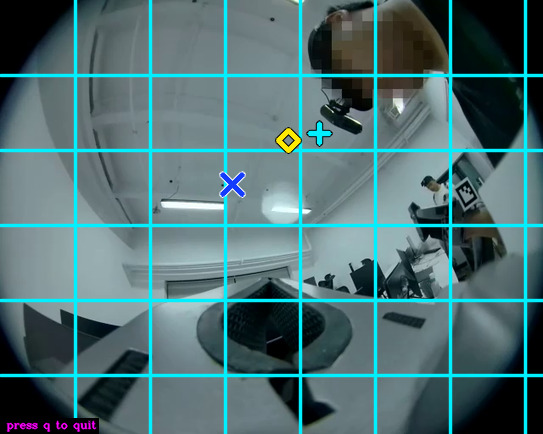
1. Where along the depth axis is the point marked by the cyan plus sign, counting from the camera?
7.4 feet
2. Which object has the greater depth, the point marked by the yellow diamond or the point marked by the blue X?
The point marked by the blue X
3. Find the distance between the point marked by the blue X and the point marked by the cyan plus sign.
7.0 feet
